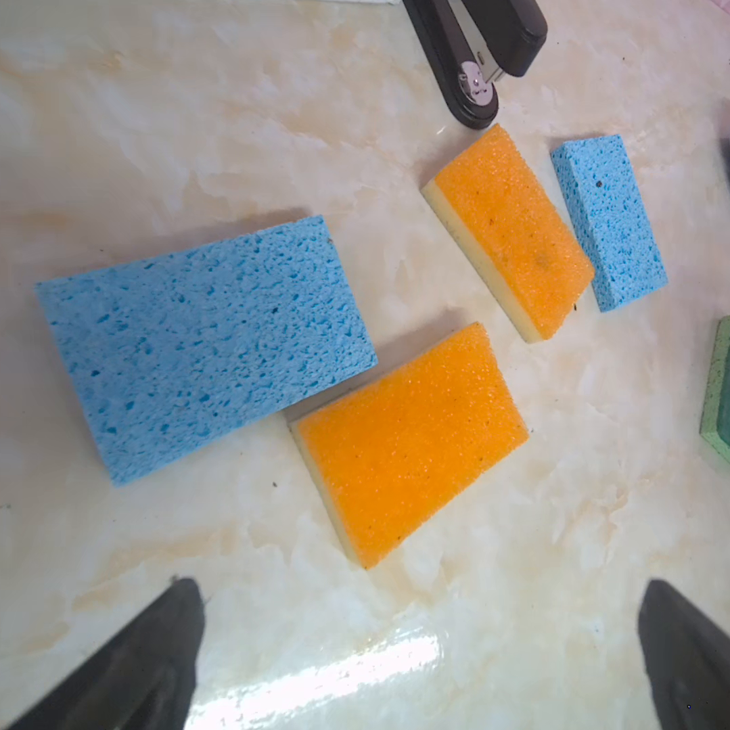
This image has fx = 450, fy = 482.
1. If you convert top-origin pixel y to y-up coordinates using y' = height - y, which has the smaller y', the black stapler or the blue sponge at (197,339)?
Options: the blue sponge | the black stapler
the blue sponge
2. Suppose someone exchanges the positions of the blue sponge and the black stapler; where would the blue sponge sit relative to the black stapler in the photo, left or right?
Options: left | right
right
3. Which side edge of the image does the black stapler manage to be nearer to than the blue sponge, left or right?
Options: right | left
right
